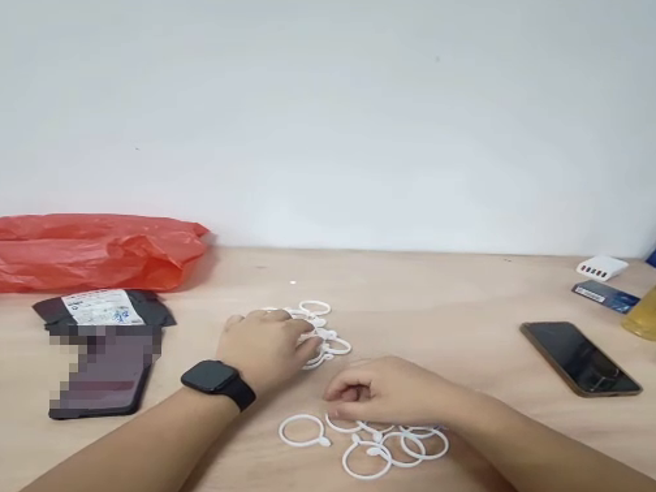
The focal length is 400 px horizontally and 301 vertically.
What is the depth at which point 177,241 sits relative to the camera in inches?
24.97

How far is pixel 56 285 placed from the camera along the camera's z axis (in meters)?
0.554

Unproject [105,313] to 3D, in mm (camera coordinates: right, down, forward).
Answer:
(-297, 120, 520)

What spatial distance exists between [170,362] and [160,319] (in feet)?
0.336

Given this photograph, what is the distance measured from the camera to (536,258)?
2.522ft

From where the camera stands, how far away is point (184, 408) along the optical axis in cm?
29.4

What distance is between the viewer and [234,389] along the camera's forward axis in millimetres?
327

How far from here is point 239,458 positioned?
31.0 cm

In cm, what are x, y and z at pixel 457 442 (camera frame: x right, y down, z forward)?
(12.1, 23.9, 32.8)

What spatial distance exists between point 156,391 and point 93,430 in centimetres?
7.4

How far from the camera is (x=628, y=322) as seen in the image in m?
0.571

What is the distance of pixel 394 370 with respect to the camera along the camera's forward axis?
1.136ft

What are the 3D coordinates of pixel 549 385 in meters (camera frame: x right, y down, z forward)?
(0.257, 0.212, 0.429)

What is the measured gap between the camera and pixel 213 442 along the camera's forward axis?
302mm

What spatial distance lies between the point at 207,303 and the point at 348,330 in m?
0.211

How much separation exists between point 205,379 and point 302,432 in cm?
11.5
